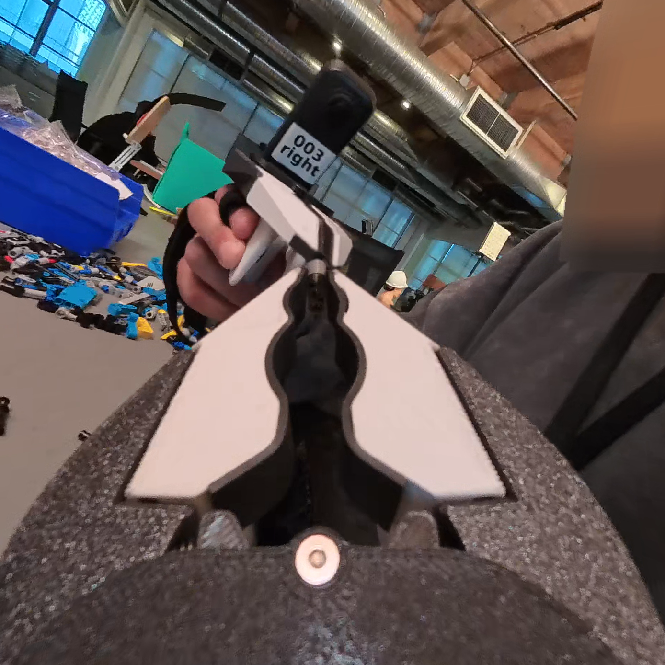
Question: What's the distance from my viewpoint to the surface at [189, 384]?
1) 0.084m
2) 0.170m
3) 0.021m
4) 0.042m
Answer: 1) 0.084m

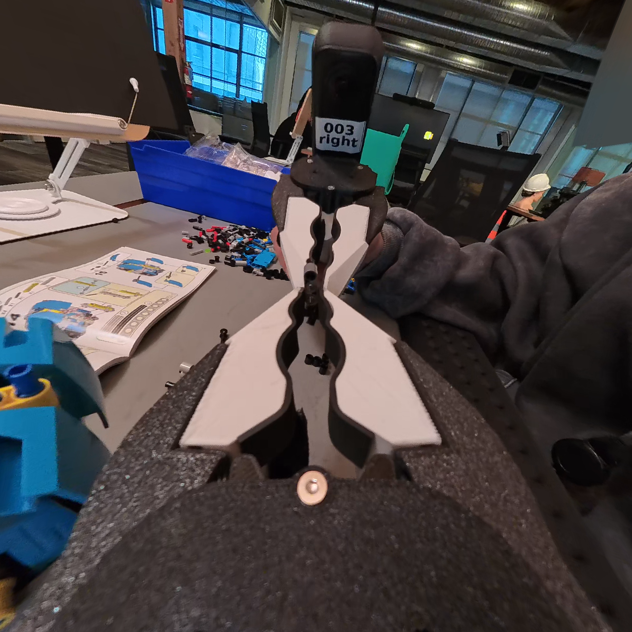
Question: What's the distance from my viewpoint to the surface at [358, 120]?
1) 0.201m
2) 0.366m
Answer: 1) 0.201m

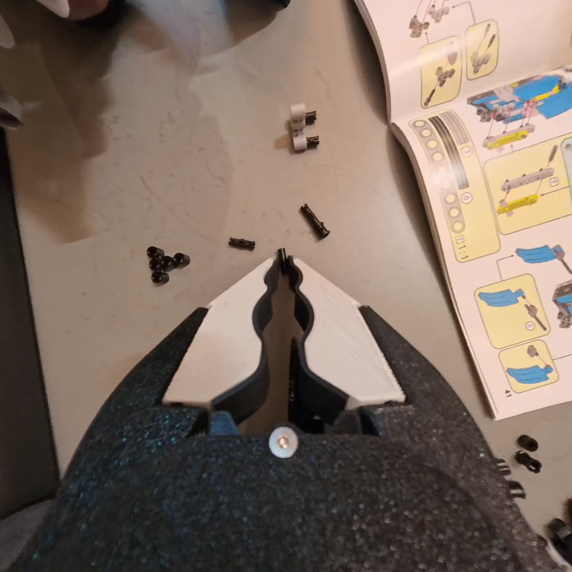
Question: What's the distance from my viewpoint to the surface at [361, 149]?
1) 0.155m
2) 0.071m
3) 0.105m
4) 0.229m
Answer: 1) 0.155m

